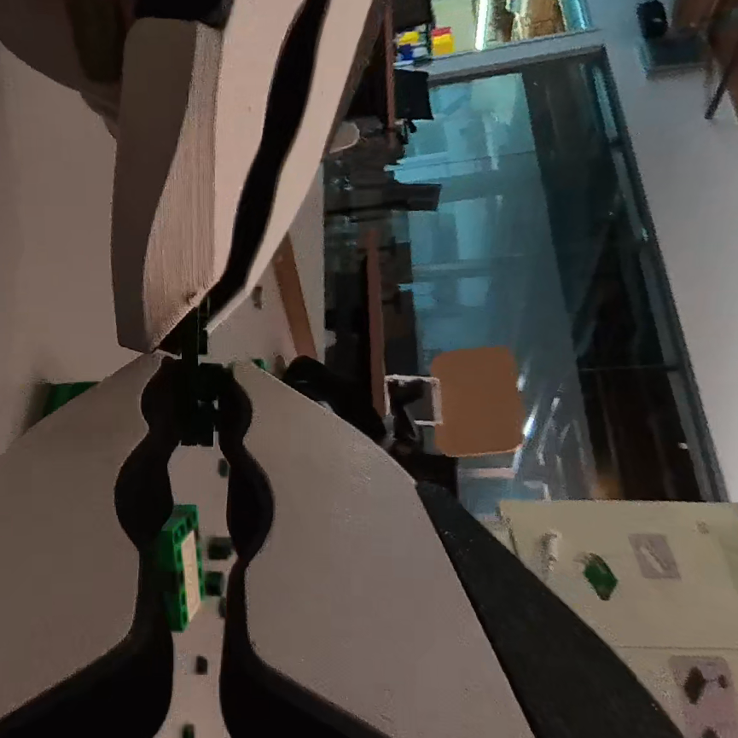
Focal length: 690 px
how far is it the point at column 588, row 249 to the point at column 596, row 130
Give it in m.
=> 1.066 meters
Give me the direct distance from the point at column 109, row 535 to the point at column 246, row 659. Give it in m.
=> 0.024 meters
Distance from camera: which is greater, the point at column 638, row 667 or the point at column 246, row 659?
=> the point at column 638, row 667
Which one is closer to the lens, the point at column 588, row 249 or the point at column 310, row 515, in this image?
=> the point at column 310, row 515
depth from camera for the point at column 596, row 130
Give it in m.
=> 5.657 meters
